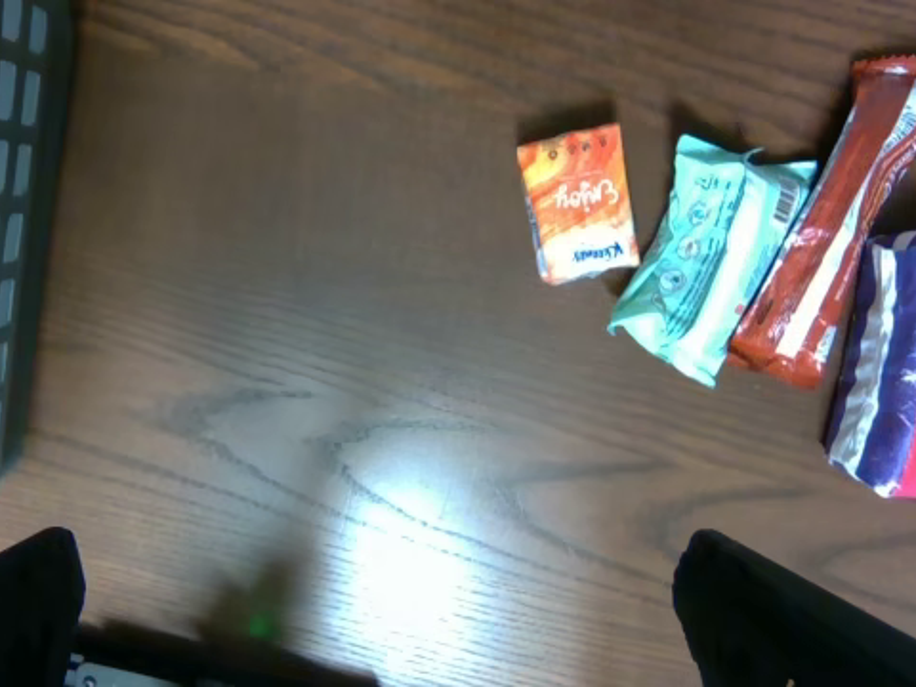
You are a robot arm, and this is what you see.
Question: What two moves in the plane perpendicular to the gripper's axis would put the TCP in line with the mint-green packet at <735, 199>? [millimeters] No need to be exact.
Answer: Right: 177 mm, up: 3 mm

Question: Tell the distance of the fingers tips to the long red packet at <913, 88>. [millimeters] No need to be exact.
Answer: Around 367 mm

Question: Along the gripper's pointing direction, how far is the fingertip plane from the mint-green packet at <735, 199>? [millimeters] No need to be exact.
Answer: Around 234 mm

